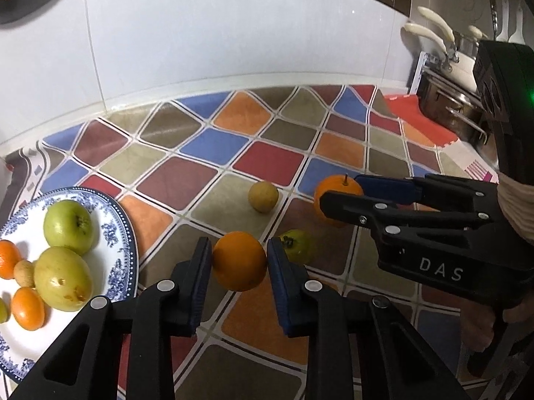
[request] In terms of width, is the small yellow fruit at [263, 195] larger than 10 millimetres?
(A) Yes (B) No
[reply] A
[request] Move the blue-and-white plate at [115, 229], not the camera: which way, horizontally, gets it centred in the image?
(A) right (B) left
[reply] A
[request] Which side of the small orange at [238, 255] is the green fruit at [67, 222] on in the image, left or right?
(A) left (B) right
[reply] A
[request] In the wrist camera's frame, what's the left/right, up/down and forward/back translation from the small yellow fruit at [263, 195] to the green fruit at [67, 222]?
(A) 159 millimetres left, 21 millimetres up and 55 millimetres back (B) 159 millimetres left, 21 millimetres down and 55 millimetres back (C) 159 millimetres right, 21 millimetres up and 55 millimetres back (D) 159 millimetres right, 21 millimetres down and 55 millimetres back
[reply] B
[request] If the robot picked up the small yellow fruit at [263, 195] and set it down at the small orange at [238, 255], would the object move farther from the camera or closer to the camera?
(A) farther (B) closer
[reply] B
